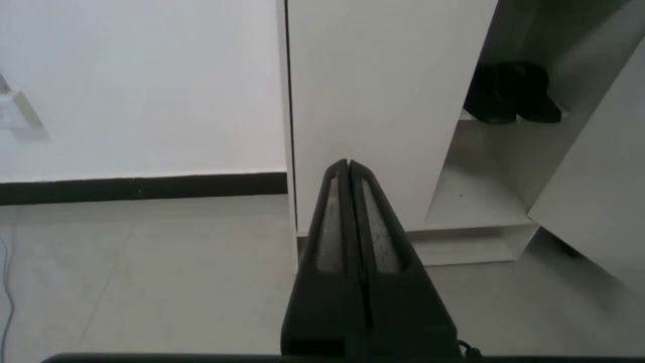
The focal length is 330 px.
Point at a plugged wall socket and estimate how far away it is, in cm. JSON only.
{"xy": [18, 117], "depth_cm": 71.6}
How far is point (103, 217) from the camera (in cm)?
86.3
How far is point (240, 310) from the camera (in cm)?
70.0
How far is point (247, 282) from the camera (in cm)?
74.4
